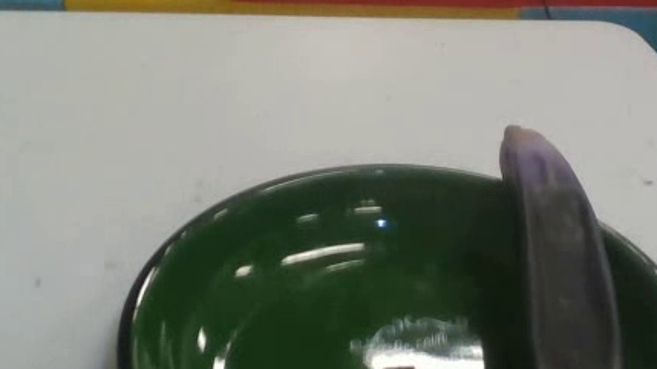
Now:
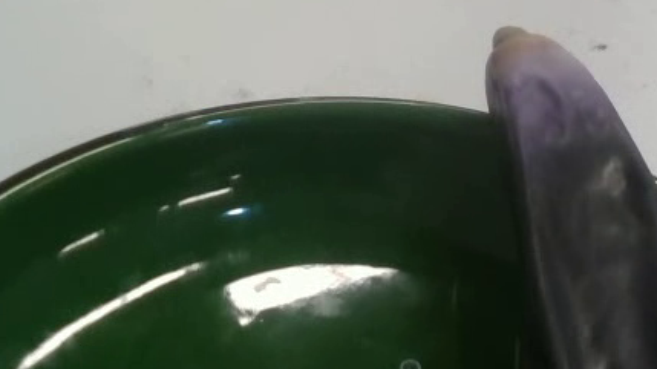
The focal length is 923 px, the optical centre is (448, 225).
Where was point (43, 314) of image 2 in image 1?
[272, 251]
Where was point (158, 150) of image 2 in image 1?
[347, 179]
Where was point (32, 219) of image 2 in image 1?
[277, 201]
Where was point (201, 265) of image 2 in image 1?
[362, 245]
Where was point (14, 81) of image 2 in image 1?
[270, 137]
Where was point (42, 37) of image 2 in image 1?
[289, 115]
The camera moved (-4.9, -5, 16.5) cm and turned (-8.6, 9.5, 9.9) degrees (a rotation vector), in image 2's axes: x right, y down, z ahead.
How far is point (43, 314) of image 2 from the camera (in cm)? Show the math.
In image 1: (272, 251)
Lens distortion: small
Without the rotation = (272, 251) rotated by (8.6, -9.5, -9.9) degrees = (101, 156)
Disparity in y = 156 − 314 = -158 px
Pixels from centre = 156 − 225 = -69 px
Depth = (focal length × move down − pixels from centre × move ahead) ÷ disparity = (923 × (-5) − (-69) × 16.5) ÷ (-158) = (-4615 − (-1138.5)) ÷ (-158) = -3476.5 ÷ (-158) = 22.0 cm
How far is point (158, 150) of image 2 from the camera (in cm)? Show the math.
In image 1: (347, 179)
Lens distortion: small
Without the rotation = (347, 179) rotated by (8.6, -9.5, -9.9) degrees = (166, 67)
Disparity in y = 67 − 150 = -83 px
Pixels from centre = 67 − 225 = -158 px
Depth = (focal length × move down − pixels from centre × move ahead) ÷ disparity = (923 × (-5) − (-158) × 16.5) ÷ (-83) = (-4615 − (-2607)) ÷ (-83) = -2008 ÷ (-83) = 24.2 cm
